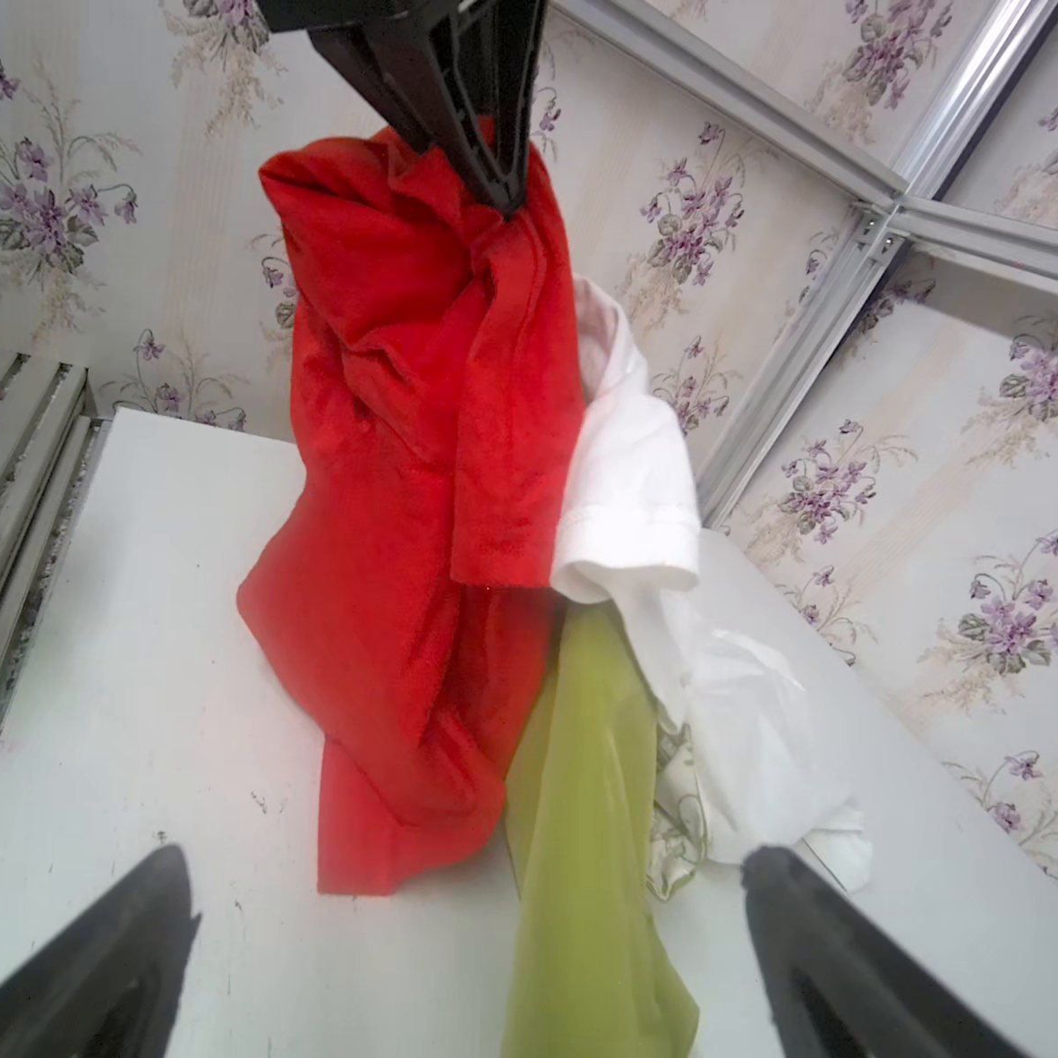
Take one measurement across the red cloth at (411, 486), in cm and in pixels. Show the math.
Physical span: about 27.7 cm
Opposite edges: (390, 891), (429, 154)
Span in the image = sqrt((429 - 390)^2 + (891 - 154)^2) = 738 px
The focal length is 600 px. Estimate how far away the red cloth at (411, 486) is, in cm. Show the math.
Distance from the camera = focal length * physical span / span in the image = 600 * 27.7 / 738 = 22.5 cm
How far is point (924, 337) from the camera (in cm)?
66.9
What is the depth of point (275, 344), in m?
0.562
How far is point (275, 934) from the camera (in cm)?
24.2
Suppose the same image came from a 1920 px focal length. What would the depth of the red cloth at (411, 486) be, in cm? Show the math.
Distance from the camera = focal length * physical span / span in the image = 1920 * 27.7 / 738 = 72.1 cm
